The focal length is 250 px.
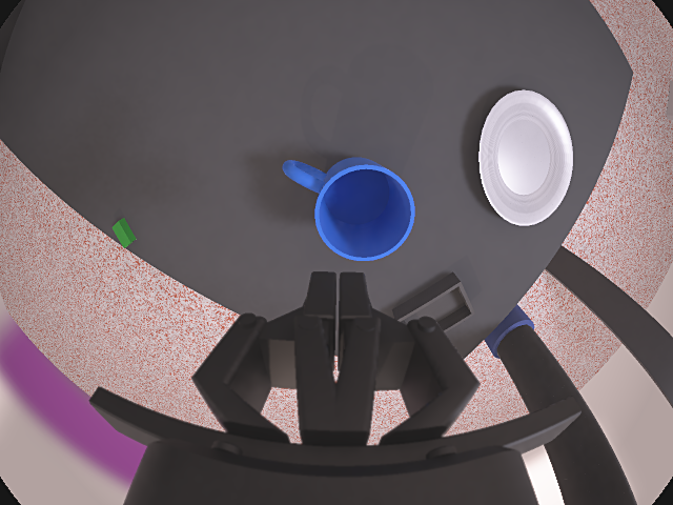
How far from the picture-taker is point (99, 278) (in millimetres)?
1137

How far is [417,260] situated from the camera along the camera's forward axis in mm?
286

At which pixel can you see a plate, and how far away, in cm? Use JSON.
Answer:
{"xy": [525, 158], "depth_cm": 22.5}

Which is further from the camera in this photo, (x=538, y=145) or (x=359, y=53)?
(x=538, y=145)

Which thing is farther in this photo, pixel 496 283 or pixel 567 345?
pixel 567 345

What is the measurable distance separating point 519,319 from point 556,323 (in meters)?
1.761

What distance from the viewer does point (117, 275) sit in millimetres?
1123

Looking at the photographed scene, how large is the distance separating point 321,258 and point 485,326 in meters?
0.281

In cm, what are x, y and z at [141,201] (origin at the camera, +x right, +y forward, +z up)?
(-24.8, 24.8, 6.5)

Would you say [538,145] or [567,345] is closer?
[538,145]

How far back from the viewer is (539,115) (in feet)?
0.639

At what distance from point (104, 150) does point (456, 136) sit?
0.436 meters

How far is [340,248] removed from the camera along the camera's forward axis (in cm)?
19.4

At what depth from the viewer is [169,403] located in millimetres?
1748

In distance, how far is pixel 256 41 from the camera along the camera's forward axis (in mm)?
180

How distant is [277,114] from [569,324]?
2369mm

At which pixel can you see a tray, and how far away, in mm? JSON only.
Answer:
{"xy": [442, 308], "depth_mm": 314}

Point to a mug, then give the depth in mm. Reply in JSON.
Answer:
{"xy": [358, 206], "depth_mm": 254}

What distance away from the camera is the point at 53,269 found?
1.119m

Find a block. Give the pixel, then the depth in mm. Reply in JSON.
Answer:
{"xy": [123, 233], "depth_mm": 252}

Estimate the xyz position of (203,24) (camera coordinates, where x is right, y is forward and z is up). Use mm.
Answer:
(-143, 164, 245)
